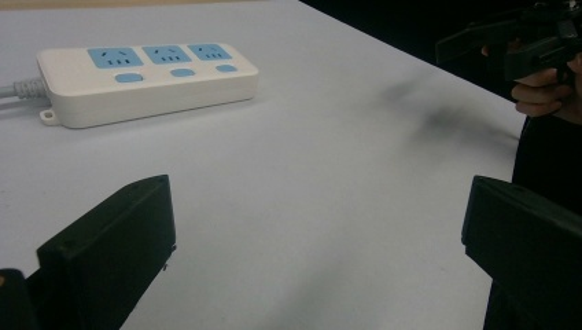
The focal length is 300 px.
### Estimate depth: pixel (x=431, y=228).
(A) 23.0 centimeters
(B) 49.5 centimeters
A

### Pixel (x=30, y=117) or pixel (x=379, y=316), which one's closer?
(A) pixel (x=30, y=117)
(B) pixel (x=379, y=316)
B

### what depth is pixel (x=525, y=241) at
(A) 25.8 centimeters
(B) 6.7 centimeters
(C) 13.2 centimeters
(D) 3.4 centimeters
B

